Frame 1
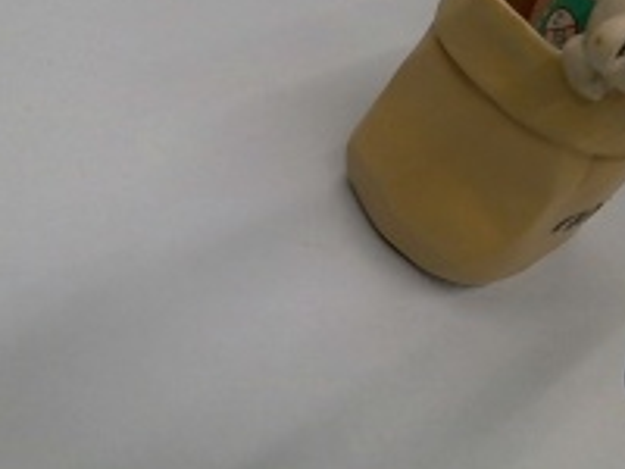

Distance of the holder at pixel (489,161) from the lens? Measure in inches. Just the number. 7
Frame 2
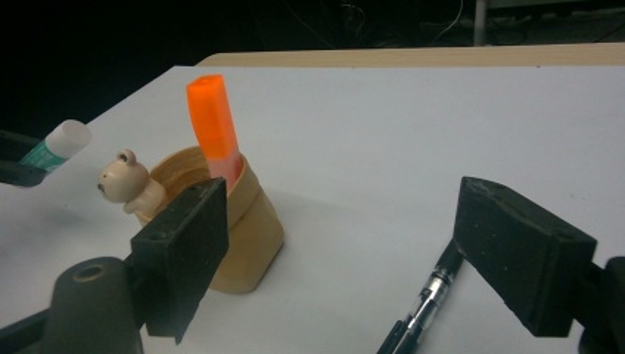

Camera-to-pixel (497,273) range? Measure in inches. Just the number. 3
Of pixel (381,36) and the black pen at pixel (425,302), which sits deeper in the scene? pixel (381,36)
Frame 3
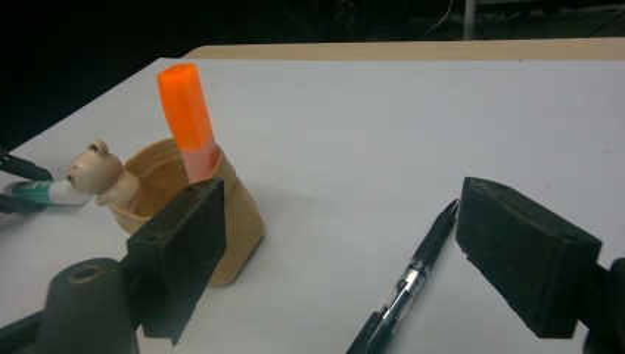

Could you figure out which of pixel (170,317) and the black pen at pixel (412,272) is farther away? black pen at pixel (412,272)
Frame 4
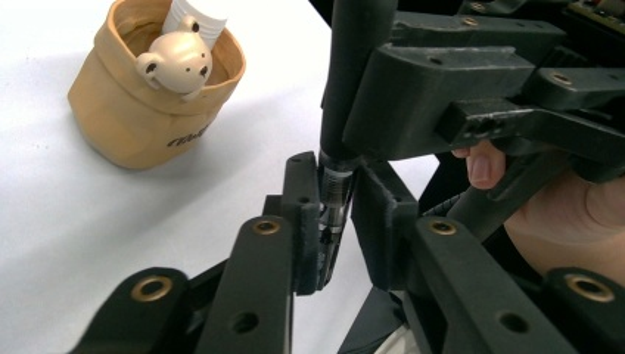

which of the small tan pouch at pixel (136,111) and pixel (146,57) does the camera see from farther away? small tan pouch at pixel (136,111)
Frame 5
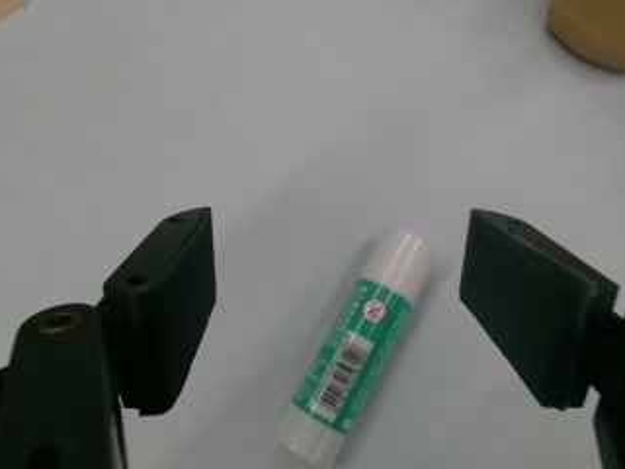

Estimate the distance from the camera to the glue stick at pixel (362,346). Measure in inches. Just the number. 6
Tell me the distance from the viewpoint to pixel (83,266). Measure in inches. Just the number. 8
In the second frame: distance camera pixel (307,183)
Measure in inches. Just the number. 11
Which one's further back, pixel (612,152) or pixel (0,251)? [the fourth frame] pixel (0,251)
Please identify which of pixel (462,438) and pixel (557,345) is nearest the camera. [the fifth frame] pixel (557,345)
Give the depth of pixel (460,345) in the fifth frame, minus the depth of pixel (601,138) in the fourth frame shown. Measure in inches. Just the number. 4
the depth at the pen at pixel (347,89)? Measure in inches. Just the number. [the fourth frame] 3
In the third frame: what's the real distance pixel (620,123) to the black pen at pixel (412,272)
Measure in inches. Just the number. 7
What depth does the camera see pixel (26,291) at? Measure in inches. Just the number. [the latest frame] 8
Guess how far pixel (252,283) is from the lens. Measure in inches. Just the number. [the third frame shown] 8
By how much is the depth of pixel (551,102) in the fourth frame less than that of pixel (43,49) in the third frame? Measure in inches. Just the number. 37
